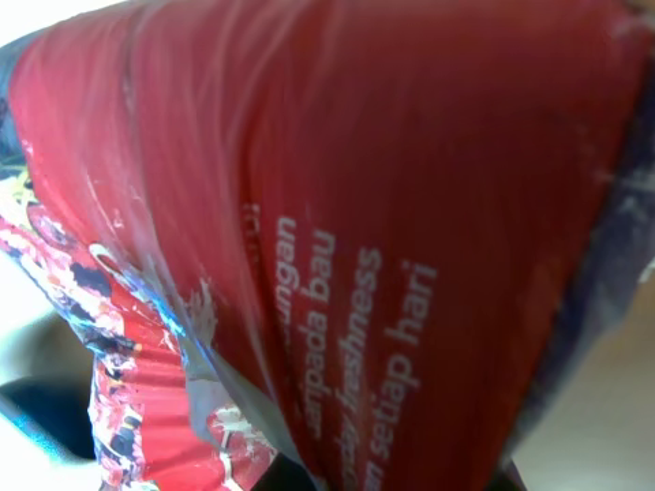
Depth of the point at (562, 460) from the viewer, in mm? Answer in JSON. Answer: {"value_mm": 243}
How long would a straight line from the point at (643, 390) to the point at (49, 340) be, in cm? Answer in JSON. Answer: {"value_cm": 50.6}
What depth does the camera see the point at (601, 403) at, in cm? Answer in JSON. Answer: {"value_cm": 23.4}
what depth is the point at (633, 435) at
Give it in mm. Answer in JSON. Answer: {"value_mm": 225}
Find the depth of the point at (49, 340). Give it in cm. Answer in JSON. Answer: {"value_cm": 46.3}
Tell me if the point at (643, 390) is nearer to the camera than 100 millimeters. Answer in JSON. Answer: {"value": false}
